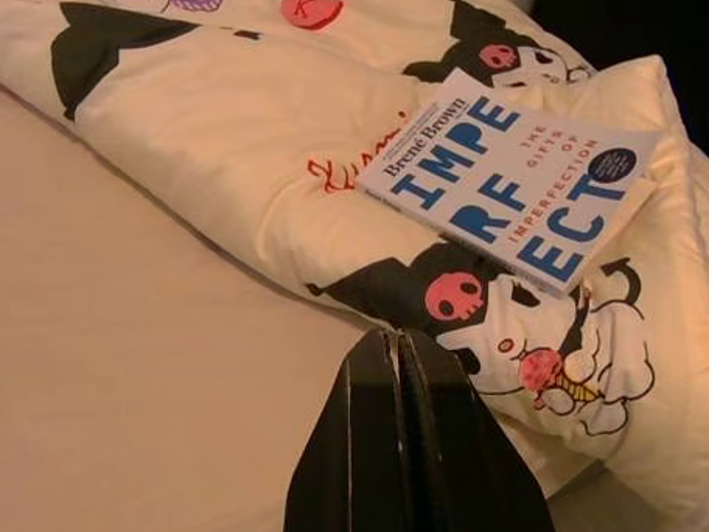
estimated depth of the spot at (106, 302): 46 cm
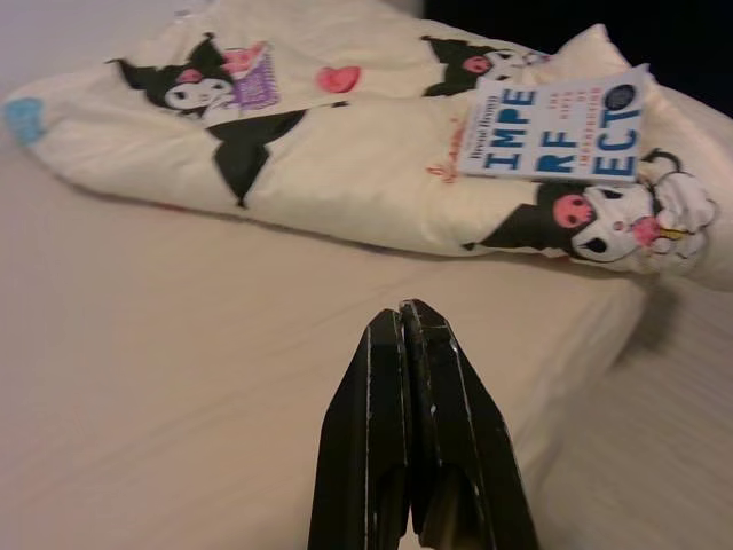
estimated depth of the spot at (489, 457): 7 cm
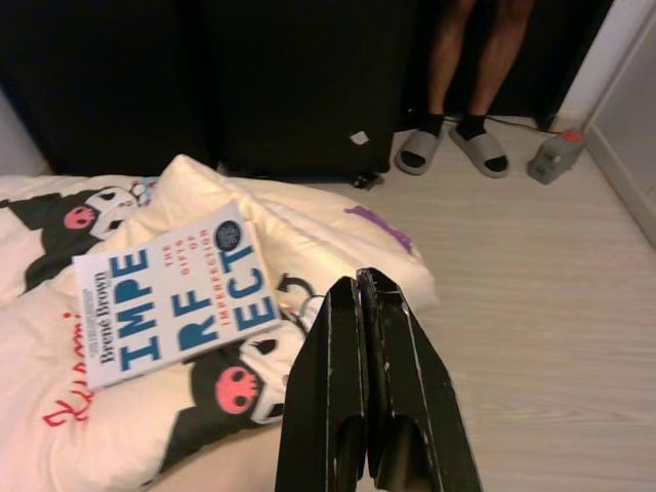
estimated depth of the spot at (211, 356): 39 cm
